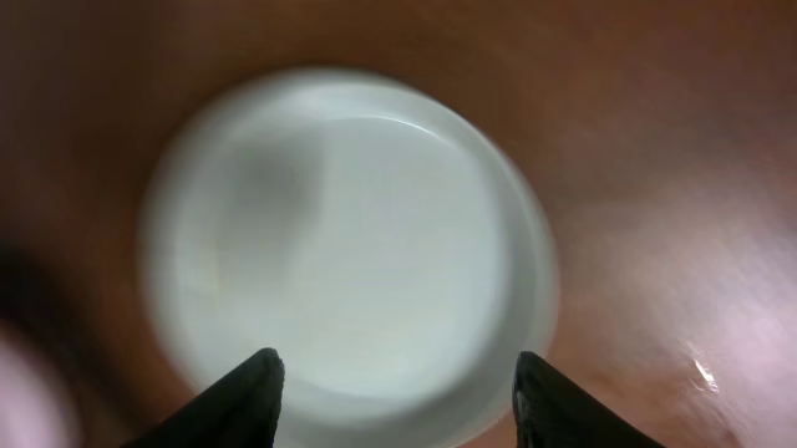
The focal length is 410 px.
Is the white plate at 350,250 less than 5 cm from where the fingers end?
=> No.
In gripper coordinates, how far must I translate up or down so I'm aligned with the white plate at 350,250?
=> Down: 2.6 cm.
